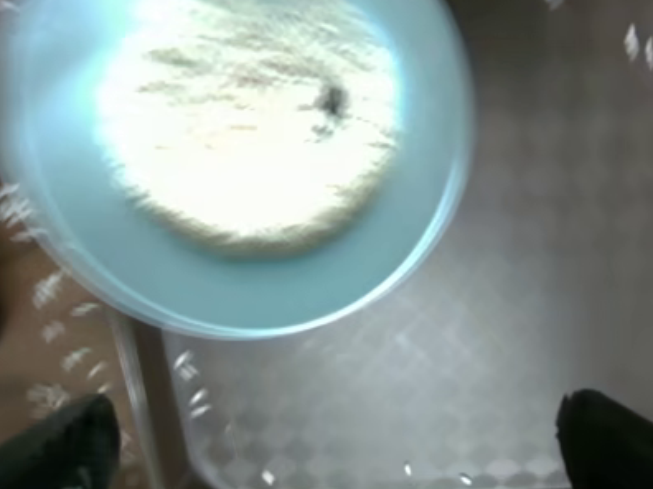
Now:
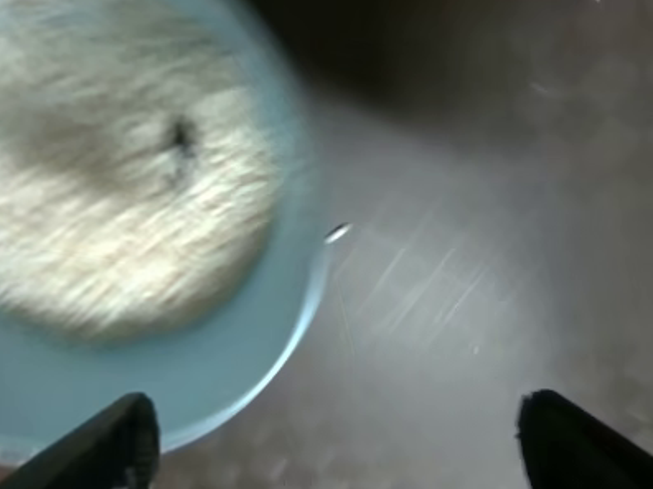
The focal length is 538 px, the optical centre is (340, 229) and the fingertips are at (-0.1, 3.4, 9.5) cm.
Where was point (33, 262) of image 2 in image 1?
[191, 178]
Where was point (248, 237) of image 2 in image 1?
[364, 190]
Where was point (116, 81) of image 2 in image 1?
[294, 50]
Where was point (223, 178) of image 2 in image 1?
[358, 140]
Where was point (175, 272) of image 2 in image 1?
[302, 205]
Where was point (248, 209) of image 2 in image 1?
[371, 167]
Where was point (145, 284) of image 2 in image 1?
[277, 211]
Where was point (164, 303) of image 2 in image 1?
[286, 229]
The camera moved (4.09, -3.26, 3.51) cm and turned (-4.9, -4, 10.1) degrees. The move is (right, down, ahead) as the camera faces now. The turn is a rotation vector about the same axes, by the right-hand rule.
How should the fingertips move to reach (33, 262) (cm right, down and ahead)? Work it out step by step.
Match in image 1: (191, 178)
Lens distortion: small
With the camera's turn undone = (191, 178) rotated by (4.9, 4, -10.1) degrees = (219, 156)
Disparity in x = 219 - 33 = 186 px
Pixels from centre = 219 - 340 = -121 px
Depth = (focal length · move right - pixels from centre · move ahead) / disparity = (538 · 4.09 - (-121) · 3.51) / 186 = (2200.42 - (-424.71)) / 186 = 2625.13 / 186 = 14.1 cm
Right of the camera = (x - centre x) · depth / focal length = (33 - 340) · 14.1 / 538 = -8.0 cm
Down from the camera = (y - centre y) · depth / focal length = (262 - 229) · 14.1 / 538 = 0.9 cm
From the fingertips = (right, down, depth) - fingertips = (-8.0, 0.9, 14.1) - (-0.1, 3.4, 9.5) = (-7.9, -2.5, 4.6) cm
Would closing now pinch that exact spot? no
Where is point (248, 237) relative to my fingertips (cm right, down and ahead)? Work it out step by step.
Match in image 1: (364, 190)
Lens distortion: small
With the camera's turn undone = (364, 190) rotated by (4.9, 4, -10.1) degrees = (391, 136)
Disparity in x = 391 - 248 = 143 px
Pixels from centre = 391 - 340 = 51 px
Depth = (focal length · move right - pixels from centre · move ahead) / disparity = (538 · 4.09 - 51 · 3.51) / 143 = (2200.42 - 179.01) / 143 = 2021.41 / 143 = 14.1 cm
Right of the camera = (x - centre x) · depth / focal length = (248 - 340) · 14.1 / 538 = -2.4 cm
Down from the camera = (y - centre y) · depth / focal length = (237 - 229) · 14.1 / 538 = 0.2 cm
From the fingertips = (right, down, depth) - fingertips = (-2.4, 0.2, 14.1) - (-0.1, 3.4, 9.5) = (-2.3, -3.2, 4.6) cm
Would closing now pinch that exact spot? no
